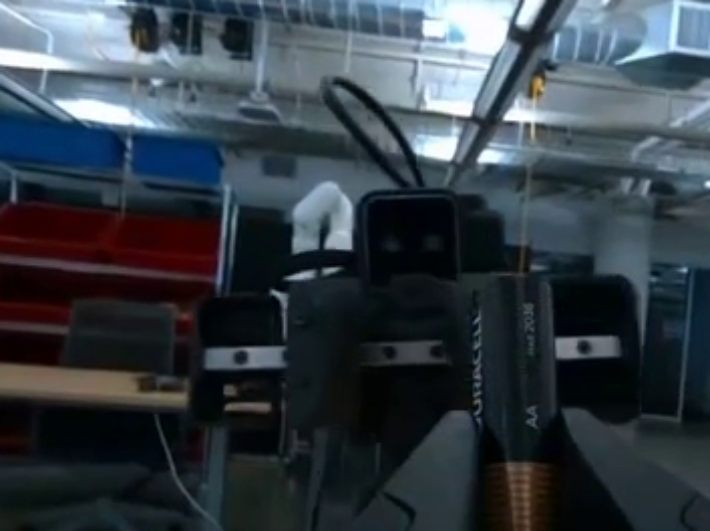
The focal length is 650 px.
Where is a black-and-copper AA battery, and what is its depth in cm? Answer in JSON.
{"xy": [513, 340], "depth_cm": 10.2}
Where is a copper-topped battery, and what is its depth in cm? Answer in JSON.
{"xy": [517, 481], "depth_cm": 9.3}
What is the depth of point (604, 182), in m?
5.584
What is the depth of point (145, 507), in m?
2.997
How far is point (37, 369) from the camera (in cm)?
286.3
